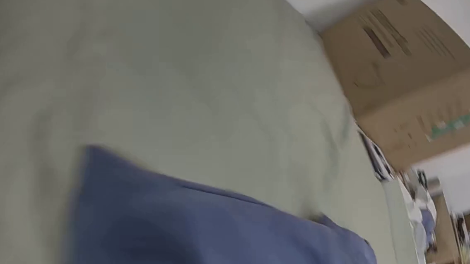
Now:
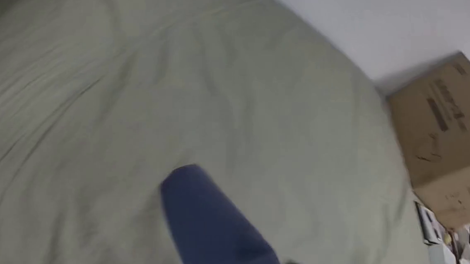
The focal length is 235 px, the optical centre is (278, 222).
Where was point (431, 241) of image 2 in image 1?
[384, 177]
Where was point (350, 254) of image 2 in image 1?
[283, 171]
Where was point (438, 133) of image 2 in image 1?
[379, 60]
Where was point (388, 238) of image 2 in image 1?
[334, 161]
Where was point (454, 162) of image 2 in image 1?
[401, 87]
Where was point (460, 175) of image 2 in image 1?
[409, 100]
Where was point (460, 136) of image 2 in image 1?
[405, 61]
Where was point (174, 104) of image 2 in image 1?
out of view
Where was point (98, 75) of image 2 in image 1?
out of view
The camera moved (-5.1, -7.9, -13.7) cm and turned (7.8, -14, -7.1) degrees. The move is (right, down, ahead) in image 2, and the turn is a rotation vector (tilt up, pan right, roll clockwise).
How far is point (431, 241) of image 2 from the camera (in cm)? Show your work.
Match in image 1: (384, 177)
Lens distortion: too large to triangulate
Estimated depth ~ 74.8 cm
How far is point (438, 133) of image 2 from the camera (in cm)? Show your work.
Match in image 1: (379, 60)
Lens distortion: too large to triangulate
Estimated depth ~ 76.0 cm
